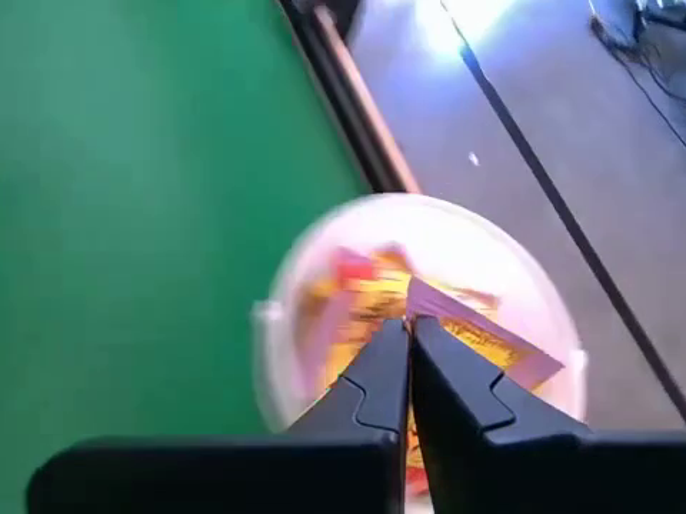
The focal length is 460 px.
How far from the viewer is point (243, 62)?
1.298 ft

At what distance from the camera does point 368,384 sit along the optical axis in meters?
0.070

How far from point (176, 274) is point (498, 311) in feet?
0.643

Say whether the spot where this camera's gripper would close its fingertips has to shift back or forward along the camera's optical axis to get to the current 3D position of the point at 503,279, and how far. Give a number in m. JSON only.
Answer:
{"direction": "forward", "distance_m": 0.122}

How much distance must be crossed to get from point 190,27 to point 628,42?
292.7 centimetres

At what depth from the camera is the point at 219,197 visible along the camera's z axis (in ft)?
1.090

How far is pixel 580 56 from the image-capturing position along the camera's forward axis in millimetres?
2334

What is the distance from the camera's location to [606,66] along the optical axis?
237.9cm

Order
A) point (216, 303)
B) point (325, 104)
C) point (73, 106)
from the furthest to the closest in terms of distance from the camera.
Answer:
point (325, 104), point (73, 106), point (216, 303)

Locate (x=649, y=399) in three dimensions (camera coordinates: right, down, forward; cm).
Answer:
(102.8, 47.7, 148.6)

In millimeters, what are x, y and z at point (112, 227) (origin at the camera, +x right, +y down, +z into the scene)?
(-145, -18, 299)

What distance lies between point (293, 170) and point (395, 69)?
5.381ft

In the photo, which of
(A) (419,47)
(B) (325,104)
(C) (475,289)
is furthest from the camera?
(A) (419,47)

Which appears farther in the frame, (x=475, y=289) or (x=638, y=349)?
(x=638, y=349)

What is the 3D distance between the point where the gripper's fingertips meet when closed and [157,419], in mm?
205

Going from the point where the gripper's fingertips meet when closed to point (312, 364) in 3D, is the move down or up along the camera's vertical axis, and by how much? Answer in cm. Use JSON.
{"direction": "down", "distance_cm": 2.4}

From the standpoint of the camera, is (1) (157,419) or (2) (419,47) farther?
(2) (419,47)

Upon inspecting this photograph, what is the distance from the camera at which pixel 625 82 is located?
2.380 m

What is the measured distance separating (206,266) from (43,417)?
0.118 metres

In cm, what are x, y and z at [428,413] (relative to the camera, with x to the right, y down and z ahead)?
(1.5, 2.8, 8.2)

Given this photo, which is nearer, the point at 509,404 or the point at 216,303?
the point at 509,404

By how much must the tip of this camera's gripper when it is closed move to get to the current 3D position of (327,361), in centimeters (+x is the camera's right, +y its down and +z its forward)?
(-2.3, 2.4, 8.1)

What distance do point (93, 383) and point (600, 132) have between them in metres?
2.362

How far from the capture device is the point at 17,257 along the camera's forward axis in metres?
0.274

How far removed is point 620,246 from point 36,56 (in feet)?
6.429

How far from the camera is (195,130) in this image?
350 millimetres

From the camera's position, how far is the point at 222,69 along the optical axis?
0.385 meters
